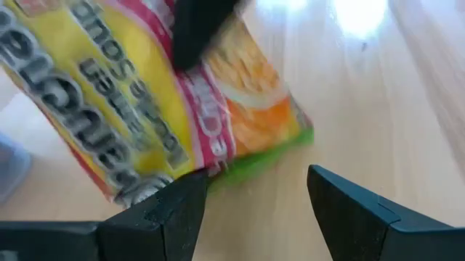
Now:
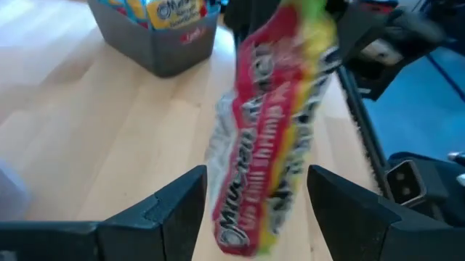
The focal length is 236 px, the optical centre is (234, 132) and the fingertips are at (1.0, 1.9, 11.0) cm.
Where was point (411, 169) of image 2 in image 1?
out of view
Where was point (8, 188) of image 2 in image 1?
[6, 156]
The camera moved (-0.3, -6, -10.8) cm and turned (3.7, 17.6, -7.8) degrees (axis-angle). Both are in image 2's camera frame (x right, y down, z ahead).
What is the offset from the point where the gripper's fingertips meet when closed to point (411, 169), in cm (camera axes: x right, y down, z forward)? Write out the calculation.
Match in image 1: out of view, so can't triangulate
Estimated depth ≈ 25.6 cm
Right of the camera ≈ 19.5 cm
Down from the camera ≈ 4.0 cm
Offset = (right, down, depth) − fingertips = (19.5, 4.0, 25.6) − (1.0, 1.9, 11.0) = (18.5, 2.1, 14.6) cm
Between the fingers? no
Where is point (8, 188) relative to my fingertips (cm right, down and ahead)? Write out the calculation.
Match in image 1: (6, 156)
Lens distortion: small
Without the rotation = (6, 156) rotated by (-3.7, -17.6, 7.8) degrees = (-209, 134)
Parallax in x = -209 − 8 = -217 px
Pixels from centre = -209 − 234 = -443 px
Depth = (focal length × move right − pixels from centre × move ahead) / parallax = (236 × (-0.3) − (-443) × (-10.8)) / (-217) = (-70.8 − 4784.4) / (-217) = -4855.2 / (-217) = 22.4 cm
Right of the camera ≈ -21.7 cm
Down from the camera ≈ 5.4 cm
Offset = (right, down, depth) − fingertips = (-21.7, 5.4, 22.4) − (1.0, 1.9, 11.0) = (-22.7, 3.5, 11.4) cm
Between the fingers? no
